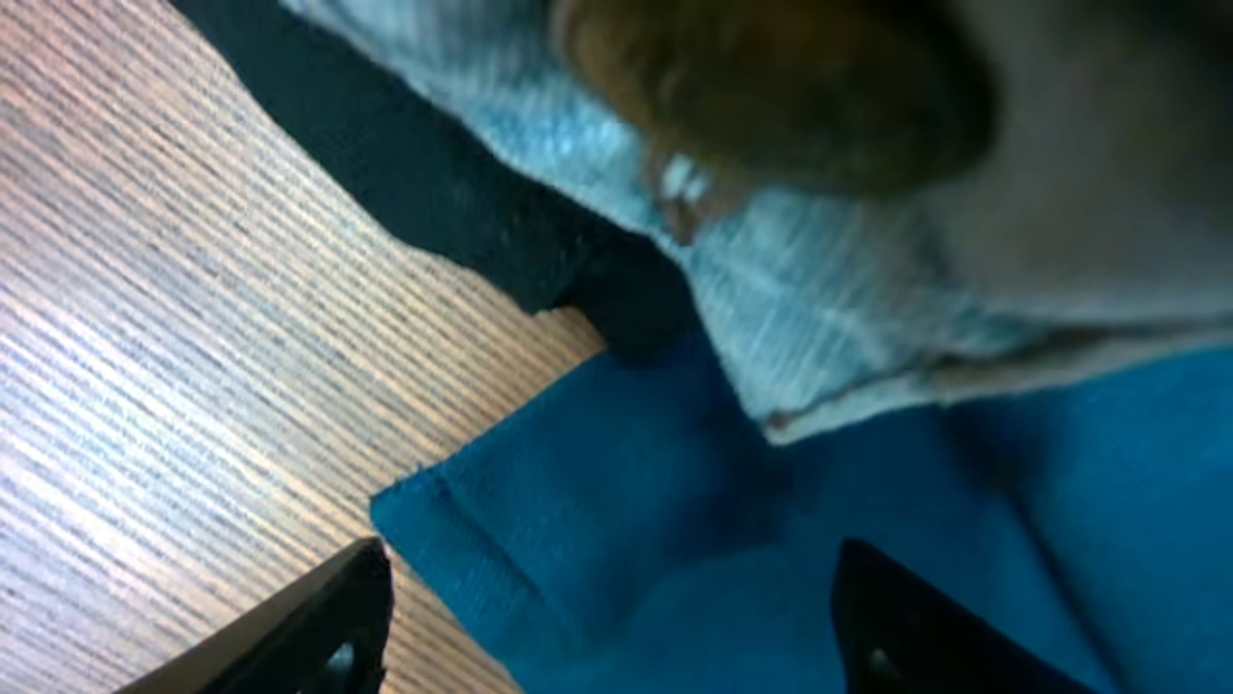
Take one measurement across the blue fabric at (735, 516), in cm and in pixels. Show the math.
Physical size ≈ 11.7 cm
Edges: (374, 518), (1018, 515)
Size in the image = sqrt((1018 - 374)^2 + (518 - 515)^2) = 644 px
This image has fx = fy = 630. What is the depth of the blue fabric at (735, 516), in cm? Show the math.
Depth = focal length * physical size / size in the image = 630 * 11.7 / 644 = 11.4 cm
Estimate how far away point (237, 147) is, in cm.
9.7
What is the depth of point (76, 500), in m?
0.106
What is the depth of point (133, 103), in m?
0.096
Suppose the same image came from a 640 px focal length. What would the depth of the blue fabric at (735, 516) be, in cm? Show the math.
Depth = focal length * physical size / size in the image = 640 * 11.7 / 644 = 11.6 cm
